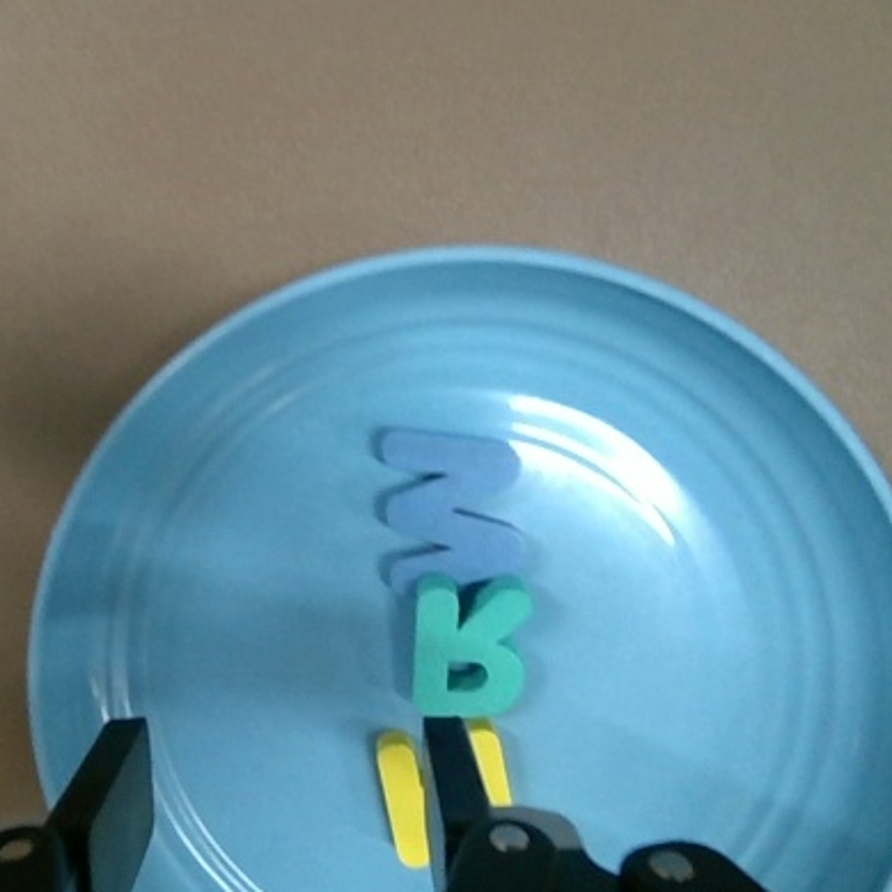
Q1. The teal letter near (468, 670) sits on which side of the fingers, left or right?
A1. right

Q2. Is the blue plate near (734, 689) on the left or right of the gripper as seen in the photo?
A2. right

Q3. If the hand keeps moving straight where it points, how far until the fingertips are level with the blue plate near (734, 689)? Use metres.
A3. 0.04 metres

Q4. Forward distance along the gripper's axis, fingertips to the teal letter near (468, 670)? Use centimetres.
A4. 5 centimetres

